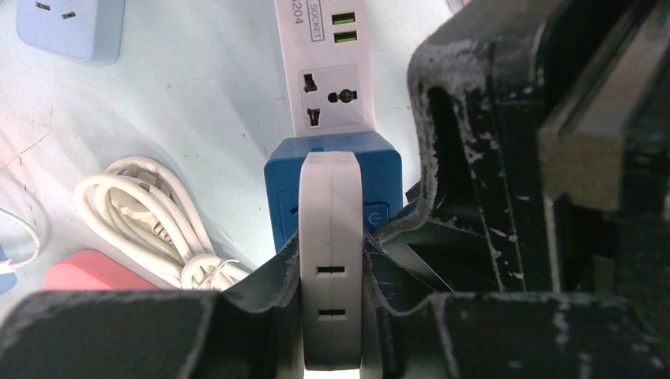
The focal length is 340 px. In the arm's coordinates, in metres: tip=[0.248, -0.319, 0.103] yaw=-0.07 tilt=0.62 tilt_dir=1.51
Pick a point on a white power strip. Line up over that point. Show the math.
White power strip: pixel (324, 35)
Where the gripper would land: (333, 233)
Offset right in the image ≈ -0.005 m
Offset up in the image ≈ 0.091 m
Image right, in the arm's axes = (cos(yaw), sin(yaw)) = (cos(-0.07), sin(-0.07)) = (0.998, -0.070)
Image up, in the arm's axes = (-sin(yaw), cos(yaw)) = (0.070, 0.998)
Move = offset right · image right + offset up · image up = -0.005 · (0.998, -0.070) + 0.091 · (0.070, 0.998) = (0.001, 0.091) m
New position = tip + move = (0.248, -0.319) + (0.001, 0.091) = (0.249, -0.228) m
Distance to move = √(0.001² + 0.091²) = 0.091 m
Lined up before the move (within 0.02 m)? 0.091 ≥ 0.02, so no
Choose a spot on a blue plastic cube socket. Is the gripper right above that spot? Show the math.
Blue plastic cube socket: pixel (378, 157)
Where the gripper would land: (333, 233)
Offset right in the image ≈ 0.019 m
Offset up in the image ≈ 0.032 m
Image right, in the arm's axes = (cos(yaw), sin(yaw)) = (cos(-0.07), sin(-0.07)) = (0.998, -0.070)
Image up, in the arm's axes = (-sin(yaw), cos(yaw)) = (0.070, 0.998)
Move = offset right · image right + offset up · image up = 0.019 · (0.998, -0.070) + 0.032 · (0.070, 0.998) = (0.021, 0.031) m
New position = tip + move = (0.248, -0.319) + (0.021, 0.031) = (0.269, -0.288) m
Distance to move = √(0.021² + 0.031²) = 0.037 m
Lined up (within 0.02 m)? 0.037 ≥ 0.02, so no
